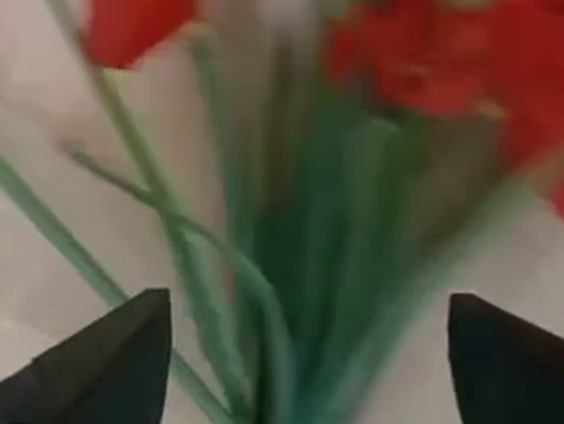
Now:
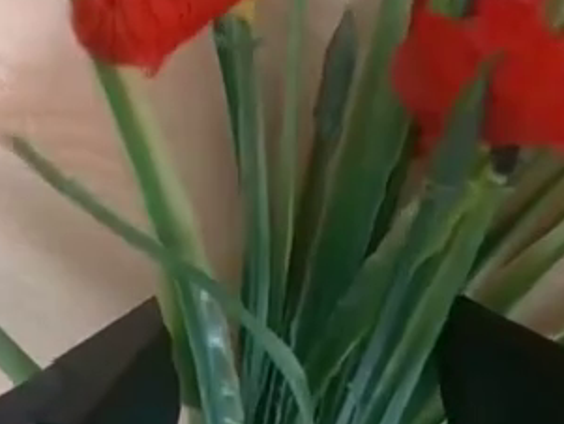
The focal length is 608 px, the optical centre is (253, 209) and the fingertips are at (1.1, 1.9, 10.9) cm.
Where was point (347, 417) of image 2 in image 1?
[311, 313]
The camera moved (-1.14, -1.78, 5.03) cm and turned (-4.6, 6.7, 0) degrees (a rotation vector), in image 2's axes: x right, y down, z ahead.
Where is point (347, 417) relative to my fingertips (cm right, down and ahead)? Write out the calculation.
Same point in image 1: (311, 313)
Lens distortion: small
Without the rotation = (311, 313) rotated by (4.6, -6.7, 0) degrees = (239, 263)
Shift in y = 263 - 417 = -154 px
Pixels from centre = 263 - 209 = 54 px
Depth = (focal length * move down - pixels from centre * move ahead) / shift = (608 * (-1.78) - 54 * 5.03) / (-154) = (-1082.24 - 271.62) / (-154) = -1353.86 / (-154) = 8.8 cm
Right of the camera = (x - centre x) * depth / focal length = (347 - 253) * 8.8 / 608 = 1.4 cm
Down from the camera = (y - centre y) * depth / focal length = (417 - 209) * 8.8 / 608 = 3.0 cm
Offset = (right, down, depth) - fingertips = (1.4, 3.0, 8.8) - (1.1, 1.9, 10.9) = (0.3, 1.1, -2.1) cm
Between the fingers? yes
